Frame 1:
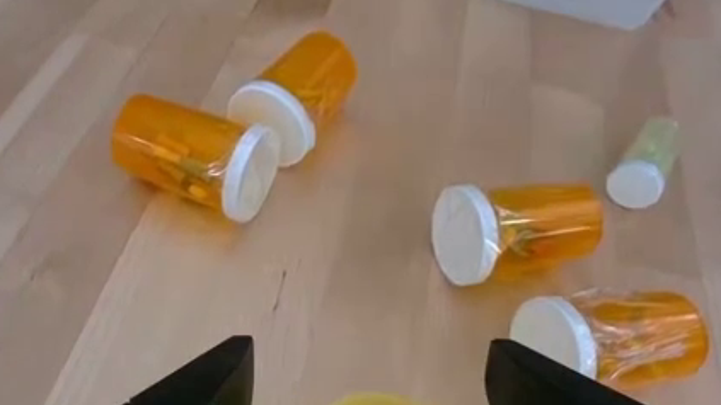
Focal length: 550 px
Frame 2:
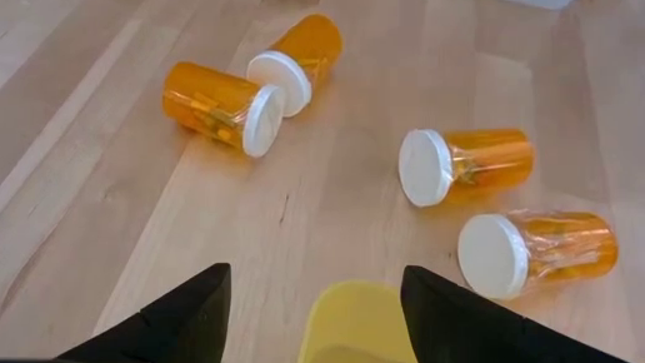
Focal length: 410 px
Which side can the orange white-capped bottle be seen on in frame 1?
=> right
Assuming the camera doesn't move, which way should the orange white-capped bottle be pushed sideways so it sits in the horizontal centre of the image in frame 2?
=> left
